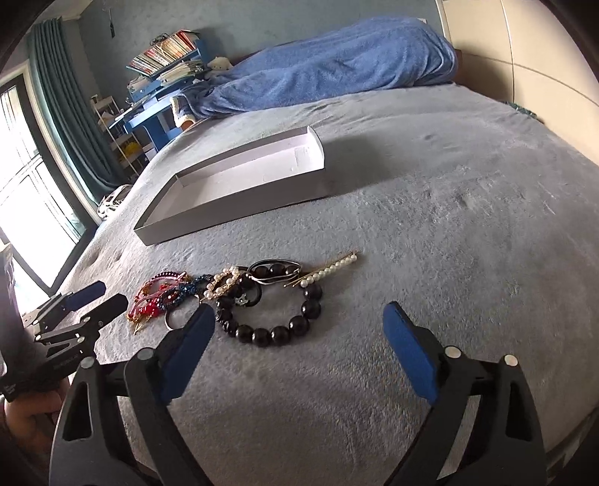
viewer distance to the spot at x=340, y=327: 14.9 cm
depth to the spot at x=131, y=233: 37.1 cm
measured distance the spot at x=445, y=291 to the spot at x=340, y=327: 8.1 cm
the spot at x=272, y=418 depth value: 11.3 cm
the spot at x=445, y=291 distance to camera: 13.9 cm
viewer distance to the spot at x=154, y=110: 119.9 cm
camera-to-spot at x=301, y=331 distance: 15.1 cm
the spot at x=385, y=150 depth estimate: 31.8 cm
